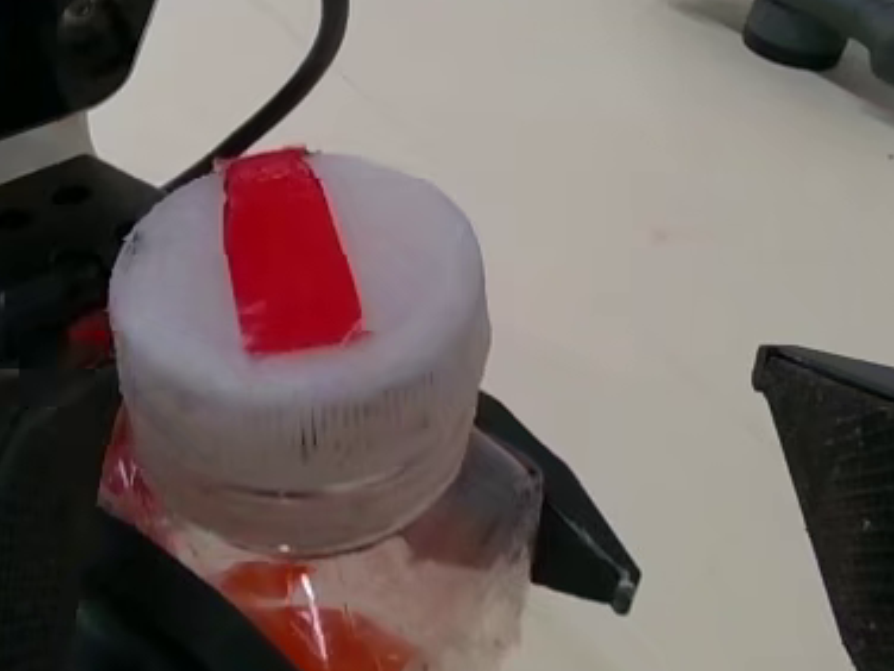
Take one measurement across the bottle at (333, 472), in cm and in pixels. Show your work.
Physical span: about 4.3 cm
Edge pixels: (219, 591), (486, 313)
Span in pixels = sqrt((486 - 219)^2 + (591 - 313)^2) = 385 px
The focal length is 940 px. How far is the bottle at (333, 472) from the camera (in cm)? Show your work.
Depth = focal length * physical span / span in pixels = 940 * 4.3 / 385 = 10.5 cm
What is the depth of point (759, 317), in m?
0.40
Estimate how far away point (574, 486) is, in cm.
13.1
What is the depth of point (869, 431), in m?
0.08
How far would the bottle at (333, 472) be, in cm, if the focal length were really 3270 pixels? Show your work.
Depth = focal length * physical span / span in pixels = 3270 * 4.3 / 385 = 36.5 cm
